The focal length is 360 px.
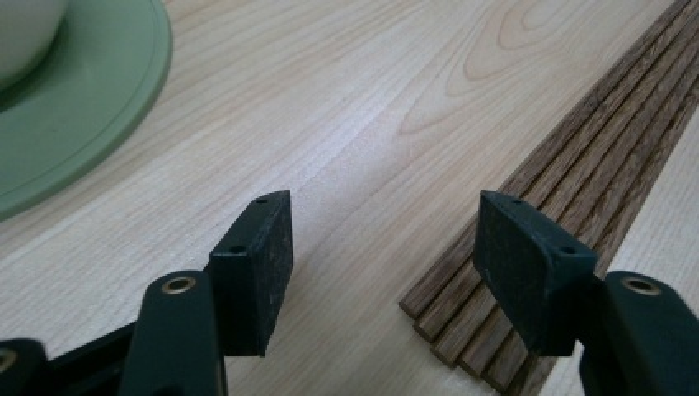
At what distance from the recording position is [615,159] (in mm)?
142

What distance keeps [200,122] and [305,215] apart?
0.056 metres

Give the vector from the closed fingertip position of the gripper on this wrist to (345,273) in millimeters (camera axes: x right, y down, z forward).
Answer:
(-11, 16, 1)

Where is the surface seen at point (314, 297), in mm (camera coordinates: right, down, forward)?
(-11, 31, 110)

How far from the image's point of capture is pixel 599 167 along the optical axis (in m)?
0.140

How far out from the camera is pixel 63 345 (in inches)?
3.88

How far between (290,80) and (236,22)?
4.4cm

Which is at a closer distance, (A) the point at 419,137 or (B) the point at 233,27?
(A) the point at 419,137

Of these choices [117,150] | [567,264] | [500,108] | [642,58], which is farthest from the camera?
[642,58]

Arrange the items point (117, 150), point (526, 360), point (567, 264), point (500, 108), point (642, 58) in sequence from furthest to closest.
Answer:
1. point (642, 58)
2. point (500, 108)
3. point (117, 150)
4. point (526, 360)
5. point (567, 264)

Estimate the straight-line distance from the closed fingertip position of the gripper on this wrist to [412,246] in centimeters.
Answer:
1.6

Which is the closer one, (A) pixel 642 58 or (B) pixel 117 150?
(B) pixel 117 150

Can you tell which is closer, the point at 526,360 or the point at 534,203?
the point at 526,360

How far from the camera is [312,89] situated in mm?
149

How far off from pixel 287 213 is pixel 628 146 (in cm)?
14.3

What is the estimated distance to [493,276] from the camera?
0.088 m

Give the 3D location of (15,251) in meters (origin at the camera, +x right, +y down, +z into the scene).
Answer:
(-0.103, 0.016, 0.109)

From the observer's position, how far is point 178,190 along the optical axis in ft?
0.403

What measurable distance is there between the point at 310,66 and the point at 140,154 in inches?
3.00

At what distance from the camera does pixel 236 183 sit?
12.6 cm

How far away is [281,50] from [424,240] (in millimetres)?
104

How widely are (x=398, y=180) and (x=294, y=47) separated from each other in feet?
0.260

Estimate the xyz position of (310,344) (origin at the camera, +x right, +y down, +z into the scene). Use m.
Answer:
(-0.011, 0.042, 0.104)

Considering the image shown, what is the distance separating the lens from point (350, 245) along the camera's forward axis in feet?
0.390

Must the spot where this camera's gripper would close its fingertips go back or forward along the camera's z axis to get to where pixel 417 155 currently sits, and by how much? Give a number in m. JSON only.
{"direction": "forward", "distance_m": 0.024}

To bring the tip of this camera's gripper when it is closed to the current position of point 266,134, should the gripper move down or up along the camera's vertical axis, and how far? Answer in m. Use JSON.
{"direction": "up", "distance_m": 0.032}

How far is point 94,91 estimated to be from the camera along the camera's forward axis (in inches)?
5.27
